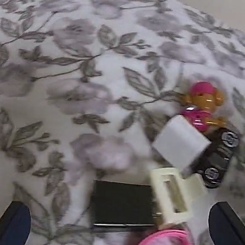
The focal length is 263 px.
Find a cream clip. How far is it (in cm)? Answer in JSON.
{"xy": [174, 193], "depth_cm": 22.9}
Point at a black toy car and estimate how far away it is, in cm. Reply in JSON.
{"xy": [219, 160], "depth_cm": 25.3}
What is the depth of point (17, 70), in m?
0.303
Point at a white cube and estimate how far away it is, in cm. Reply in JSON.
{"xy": [178, 147], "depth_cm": 24.5}
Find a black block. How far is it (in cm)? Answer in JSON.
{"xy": [121, 204], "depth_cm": 21.2}
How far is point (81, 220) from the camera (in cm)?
22.8
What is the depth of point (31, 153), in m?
0.252
